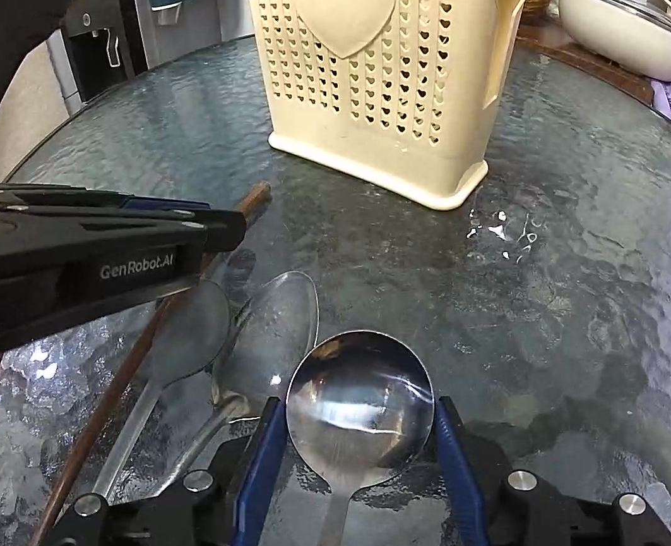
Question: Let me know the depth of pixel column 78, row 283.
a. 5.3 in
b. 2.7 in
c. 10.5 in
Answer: b

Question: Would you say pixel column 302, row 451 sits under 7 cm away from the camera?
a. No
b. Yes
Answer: a

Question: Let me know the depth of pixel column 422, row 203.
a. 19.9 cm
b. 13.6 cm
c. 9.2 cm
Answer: a

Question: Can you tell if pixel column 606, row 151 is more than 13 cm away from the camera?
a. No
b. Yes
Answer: b

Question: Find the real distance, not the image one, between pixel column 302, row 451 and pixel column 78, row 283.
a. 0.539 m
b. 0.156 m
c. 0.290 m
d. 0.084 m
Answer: d

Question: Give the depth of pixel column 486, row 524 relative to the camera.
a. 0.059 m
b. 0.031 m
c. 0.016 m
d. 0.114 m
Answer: a

